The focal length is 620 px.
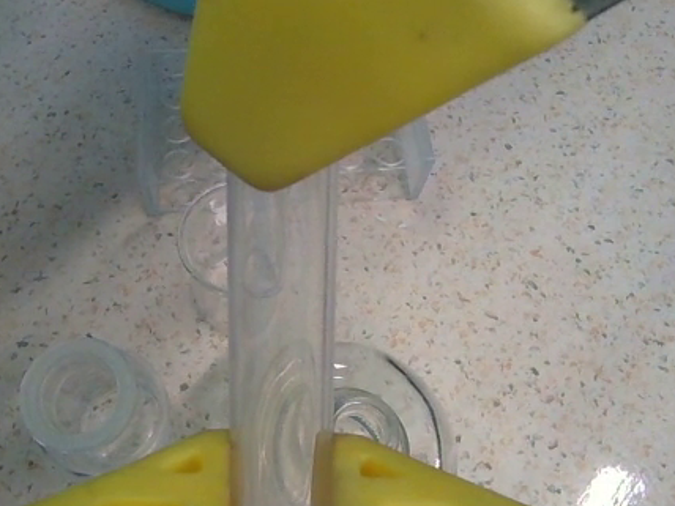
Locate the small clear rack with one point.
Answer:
[399,167]

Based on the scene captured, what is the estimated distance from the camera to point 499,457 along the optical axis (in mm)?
262

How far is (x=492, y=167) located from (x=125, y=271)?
19.0cm

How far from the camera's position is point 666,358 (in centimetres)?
28.9

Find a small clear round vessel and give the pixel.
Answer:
(92, 404)

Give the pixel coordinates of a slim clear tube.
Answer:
(281, 341)

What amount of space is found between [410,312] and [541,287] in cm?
6.4

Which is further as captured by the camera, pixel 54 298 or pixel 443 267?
pixel 443 267

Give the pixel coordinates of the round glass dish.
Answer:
(391, 396)

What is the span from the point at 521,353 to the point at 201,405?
142mm

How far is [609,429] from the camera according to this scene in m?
0.272

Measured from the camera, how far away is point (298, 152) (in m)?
0.065

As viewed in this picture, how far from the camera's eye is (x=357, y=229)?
299 mm

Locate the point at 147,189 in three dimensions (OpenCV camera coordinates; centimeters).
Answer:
(-9.3, -3.1, 29.3)

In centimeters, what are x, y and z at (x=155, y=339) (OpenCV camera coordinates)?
(-8.0, 3.8, 26.5)

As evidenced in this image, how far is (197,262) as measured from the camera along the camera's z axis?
263 mm

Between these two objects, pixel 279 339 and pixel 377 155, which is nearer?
pixel 279 339

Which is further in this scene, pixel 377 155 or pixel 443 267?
pixel 377 155

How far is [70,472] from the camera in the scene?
23.8cm

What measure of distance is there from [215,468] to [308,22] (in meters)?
0.054

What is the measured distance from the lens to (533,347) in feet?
0.932
